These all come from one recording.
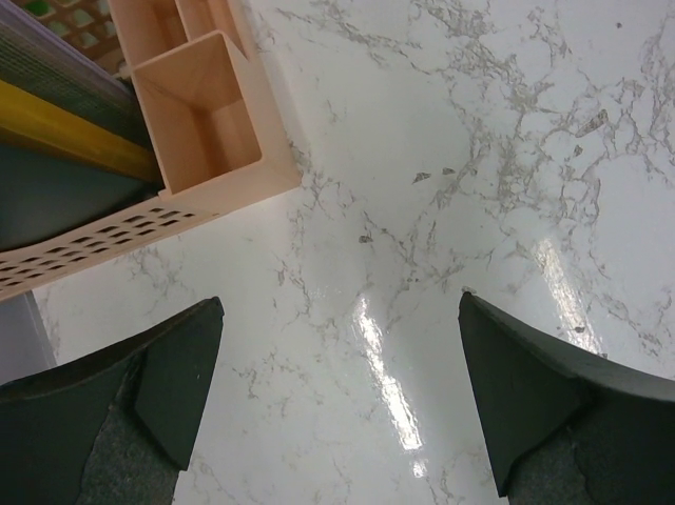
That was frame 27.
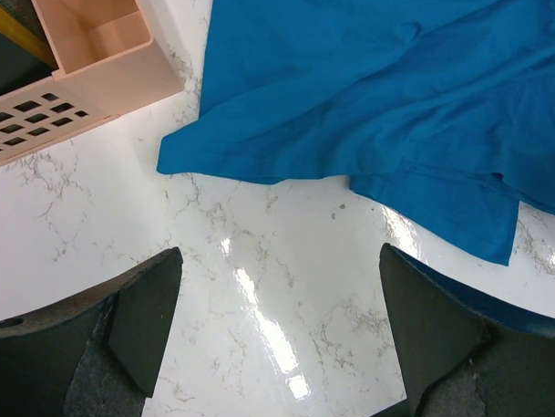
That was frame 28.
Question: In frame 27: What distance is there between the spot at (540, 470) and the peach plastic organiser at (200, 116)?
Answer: 0.323 m.

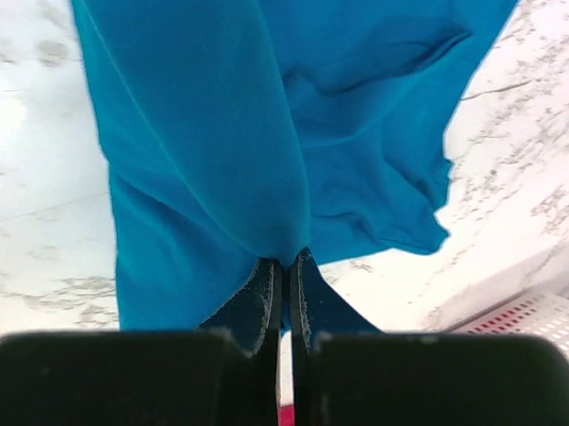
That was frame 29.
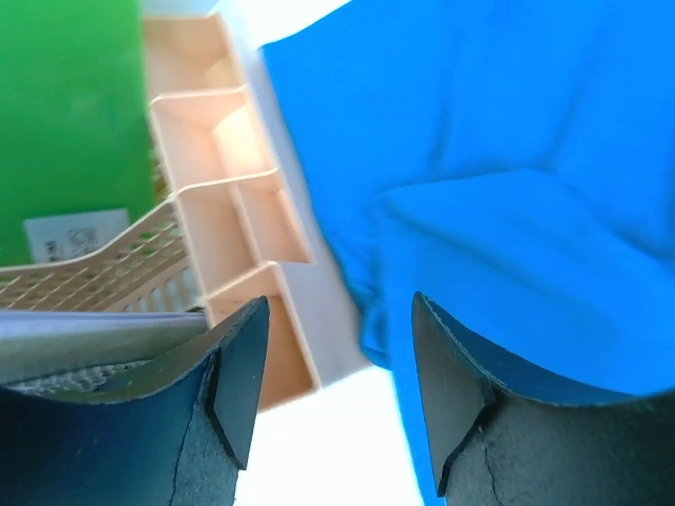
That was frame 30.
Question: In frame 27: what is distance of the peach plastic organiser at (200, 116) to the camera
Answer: 0.325 m.

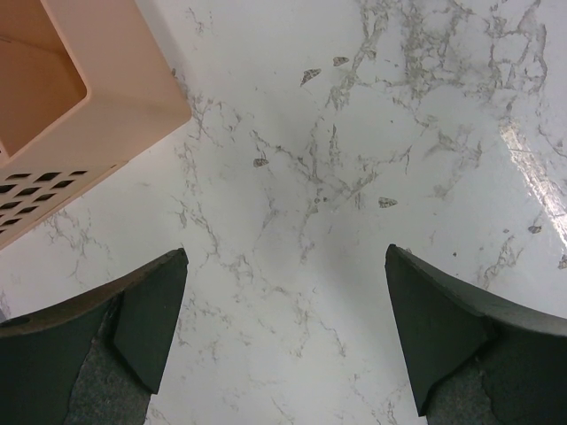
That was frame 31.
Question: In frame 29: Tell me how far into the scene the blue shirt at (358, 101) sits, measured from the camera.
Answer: 0.261 m.

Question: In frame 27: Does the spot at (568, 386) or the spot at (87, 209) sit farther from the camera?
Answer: The spot at (87, 209).

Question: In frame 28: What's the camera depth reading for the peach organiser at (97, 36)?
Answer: 0.317 m.

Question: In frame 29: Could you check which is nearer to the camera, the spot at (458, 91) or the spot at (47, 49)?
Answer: The spot at (47, 49).

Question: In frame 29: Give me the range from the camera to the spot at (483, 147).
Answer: 0.359 m.

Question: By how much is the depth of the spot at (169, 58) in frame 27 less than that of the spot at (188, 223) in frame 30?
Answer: 0.043 m.

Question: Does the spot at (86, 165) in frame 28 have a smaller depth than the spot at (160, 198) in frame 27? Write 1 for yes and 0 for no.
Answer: 0

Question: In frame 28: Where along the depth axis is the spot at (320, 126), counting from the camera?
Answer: 0.309 m.

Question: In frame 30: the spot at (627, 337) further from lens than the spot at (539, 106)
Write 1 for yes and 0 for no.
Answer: 0

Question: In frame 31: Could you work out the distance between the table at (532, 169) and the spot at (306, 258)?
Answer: 0.141 m.

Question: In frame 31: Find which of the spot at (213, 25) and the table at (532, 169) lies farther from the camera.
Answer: The spot at (213, 25).

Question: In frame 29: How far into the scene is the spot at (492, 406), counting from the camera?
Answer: 0.031 m.

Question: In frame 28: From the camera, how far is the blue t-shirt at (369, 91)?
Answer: 0.306 m.

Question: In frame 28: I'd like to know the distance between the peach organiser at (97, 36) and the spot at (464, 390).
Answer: 0.367 m.

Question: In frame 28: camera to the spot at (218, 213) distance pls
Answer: 0.319 m.

